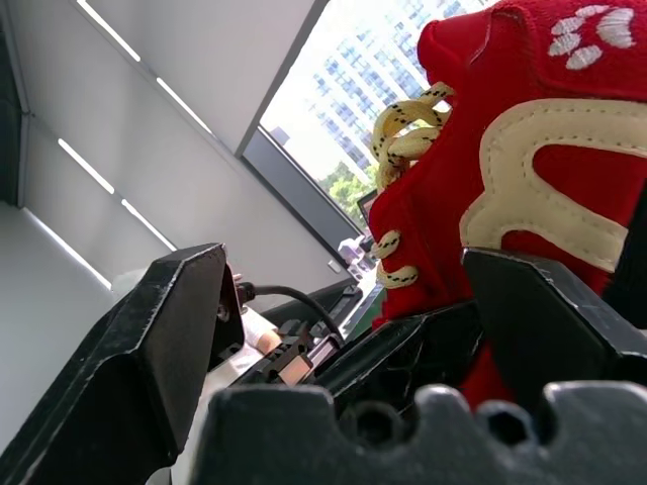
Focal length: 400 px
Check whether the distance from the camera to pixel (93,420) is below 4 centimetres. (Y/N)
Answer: N
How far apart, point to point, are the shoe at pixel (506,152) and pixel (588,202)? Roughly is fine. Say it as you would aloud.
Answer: two centimetres
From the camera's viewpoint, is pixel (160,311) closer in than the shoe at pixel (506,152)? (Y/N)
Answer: Y
